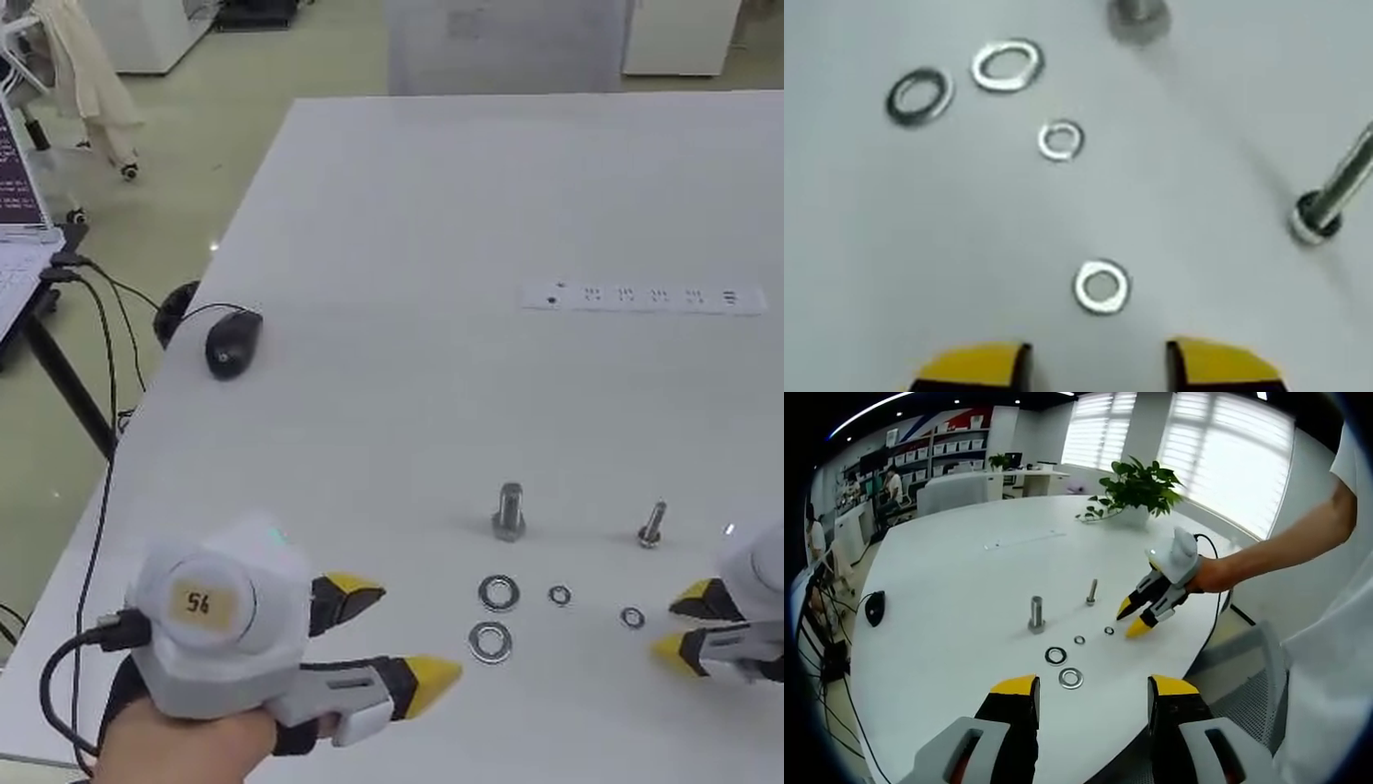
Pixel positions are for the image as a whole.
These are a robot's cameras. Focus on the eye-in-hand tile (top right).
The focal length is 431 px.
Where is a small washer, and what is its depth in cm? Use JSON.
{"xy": [1101, 287], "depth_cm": 13.6}
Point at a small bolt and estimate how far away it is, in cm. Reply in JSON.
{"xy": [1345, 179], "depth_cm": 11.0}
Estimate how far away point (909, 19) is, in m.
0.228
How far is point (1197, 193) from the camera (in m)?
0.152
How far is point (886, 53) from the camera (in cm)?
21.2
